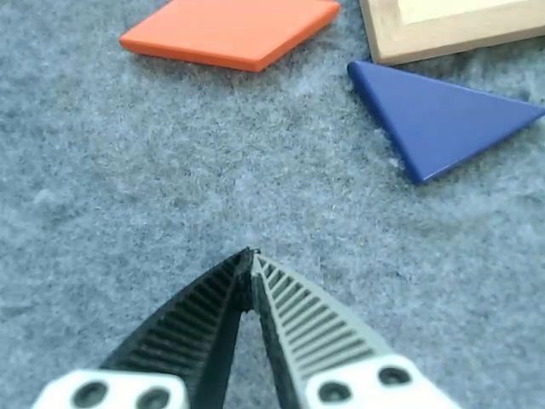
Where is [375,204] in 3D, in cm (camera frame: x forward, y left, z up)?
(12.8, -3.4, 0.0)

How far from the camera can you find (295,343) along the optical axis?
0.280 ft

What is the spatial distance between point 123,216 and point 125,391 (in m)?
0.076

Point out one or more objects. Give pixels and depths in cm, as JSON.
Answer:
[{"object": "orange parallelogram", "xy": [229, 31], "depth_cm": 12.6}, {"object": "dark blue triangle", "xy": [438, 117], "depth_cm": 12.0}]

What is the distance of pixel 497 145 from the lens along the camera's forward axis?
12.6 centimetres

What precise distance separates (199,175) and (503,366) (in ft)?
0.383

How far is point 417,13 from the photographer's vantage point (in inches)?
5.04

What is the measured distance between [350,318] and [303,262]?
1.54 inches

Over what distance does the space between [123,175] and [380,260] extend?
9.3 cm

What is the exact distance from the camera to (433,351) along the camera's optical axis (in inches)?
4.87

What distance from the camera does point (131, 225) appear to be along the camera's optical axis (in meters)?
0.135

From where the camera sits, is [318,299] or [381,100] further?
[381,100]

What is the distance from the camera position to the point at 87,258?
0.135 m

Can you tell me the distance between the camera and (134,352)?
0.275ft

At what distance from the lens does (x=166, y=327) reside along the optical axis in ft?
0.302

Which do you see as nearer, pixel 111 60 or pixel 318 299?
pixel 318 299

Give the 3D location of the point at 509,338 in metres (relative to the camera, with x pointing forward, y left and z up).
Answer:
(0.122, -0.075, -0.042)

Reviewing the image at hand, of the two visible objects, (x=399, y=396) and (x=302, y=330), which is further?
(x=302, y=330)
